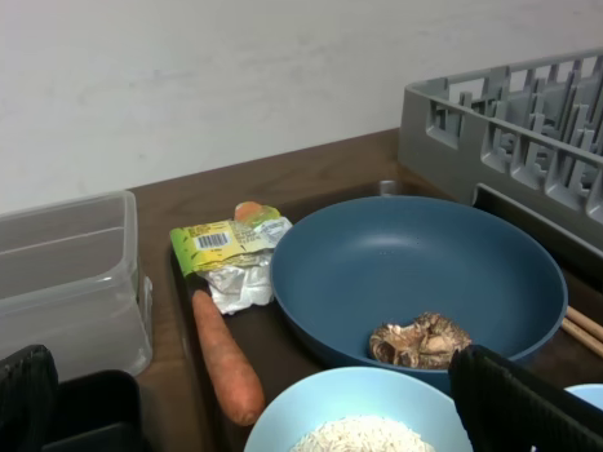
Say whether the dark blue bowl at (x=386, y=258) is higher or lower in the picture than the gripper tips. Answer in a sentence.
In the picture, the dark blue bowl at (x=386, y=258) appears higher than the gripper tips.

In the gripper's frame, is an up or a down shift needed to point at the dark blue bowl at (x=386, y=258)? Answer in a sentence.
To aim directly at the dark blue bowl at (x=386, y=258), the end effector must shift, in its own frame, down.

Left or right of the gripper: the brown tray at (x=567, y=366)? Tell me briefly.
Should be right.

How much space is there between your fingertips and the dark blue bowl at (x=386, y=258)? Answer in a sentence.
I estimate 310 millimetres.

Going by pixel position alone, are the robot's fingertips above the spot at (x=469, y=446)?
Yes.

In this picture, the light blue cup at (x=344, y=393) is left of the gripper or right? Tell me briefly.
My answer: right.

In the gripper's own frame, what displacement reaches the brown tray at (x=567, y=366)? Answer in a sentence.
The TCP reaches the brown tray at (x=567, y=366) after a tool-frame translation of 205 millimetres to the right, 134 millimetres down and 132 millimetres forward.

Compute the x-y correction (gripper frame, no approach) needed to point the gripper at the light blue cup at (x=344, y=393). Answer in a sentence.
It's 50 millimetres to the right and 119 millimetres down.

